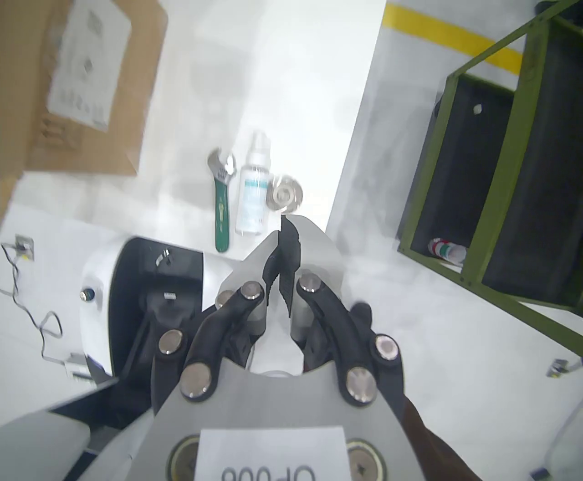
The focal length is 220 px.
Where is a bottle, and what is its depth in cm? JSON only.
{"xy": [252, 207], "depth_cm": 29.7}
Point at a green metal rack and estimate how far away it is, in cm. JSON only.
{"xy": [490, 232], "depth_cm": 47.6}
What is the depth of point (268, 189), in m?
0.327
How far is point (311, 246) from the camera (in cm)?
9.9
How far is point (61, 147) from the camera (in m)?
0.201
